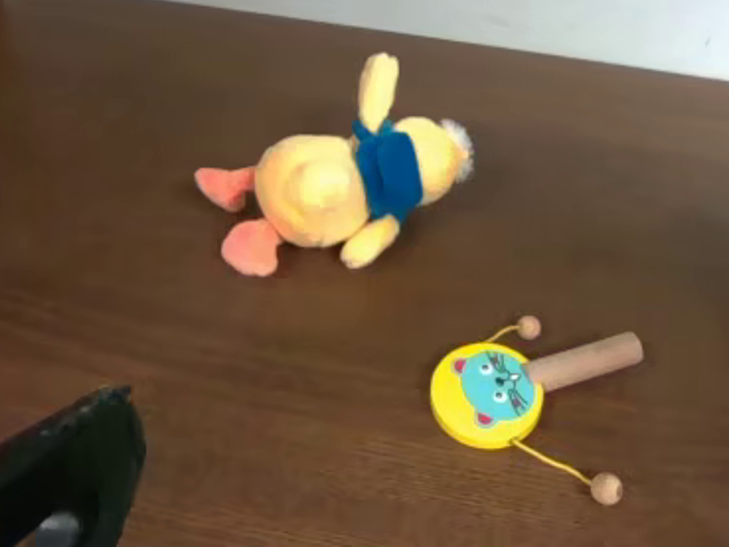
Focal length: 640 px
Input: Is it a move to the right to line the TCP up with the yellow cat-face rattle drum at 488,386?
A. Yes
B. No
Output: A
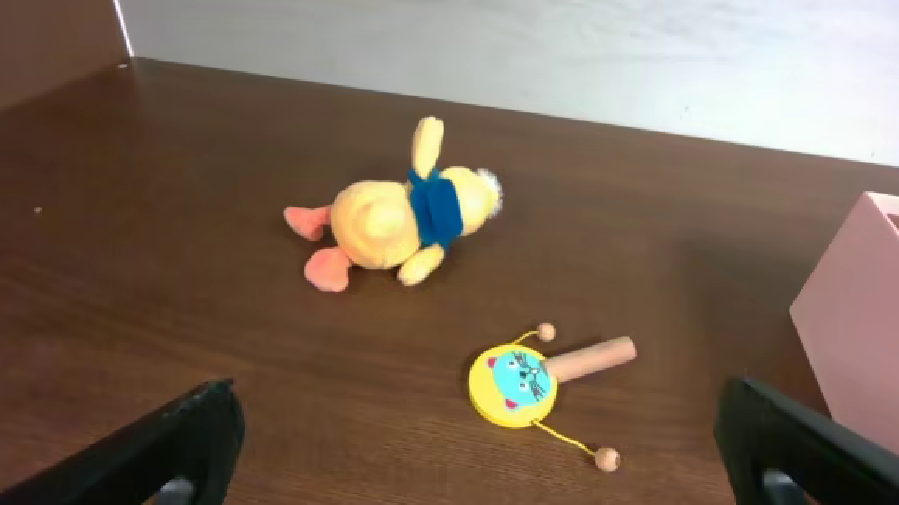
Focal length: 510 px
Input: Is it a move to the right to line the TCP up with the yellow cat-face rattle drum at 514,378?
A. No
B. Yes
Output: B
